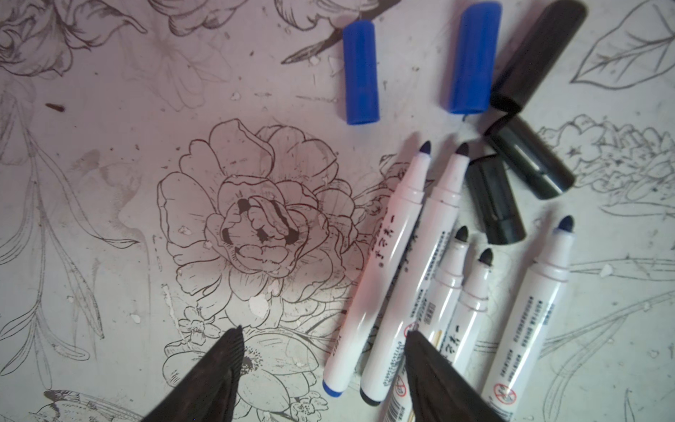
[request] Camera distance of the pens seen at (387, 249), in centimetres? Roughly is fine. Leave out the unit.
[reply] 11
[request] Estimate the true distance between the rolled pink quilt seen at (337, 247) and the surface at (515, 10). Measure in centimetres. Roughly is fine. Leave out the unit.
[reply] not in this picture
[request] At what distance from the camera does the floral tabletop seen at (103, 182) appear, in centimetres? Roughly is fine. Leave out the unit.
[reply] 12
